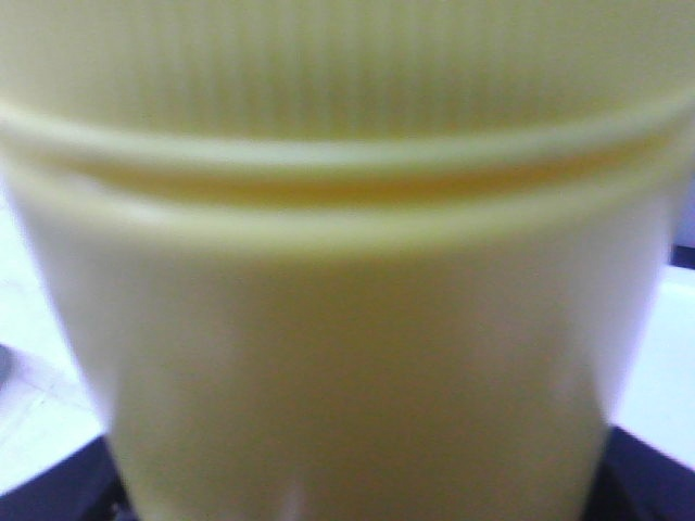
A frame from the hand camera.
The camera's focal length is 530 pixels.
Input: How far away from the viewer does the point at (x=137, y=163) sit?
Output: ~0.142 m
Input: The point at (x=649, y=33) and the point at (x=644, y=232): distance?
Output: ~0.067 m
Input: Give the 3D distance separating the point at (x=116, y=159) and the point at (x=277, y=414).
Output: ~0.083 m
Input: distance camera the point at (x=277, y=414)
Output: ~0.109 m
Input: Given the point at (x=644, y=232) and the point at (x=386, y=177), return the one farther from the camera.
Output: the point at (x=644, y=232)
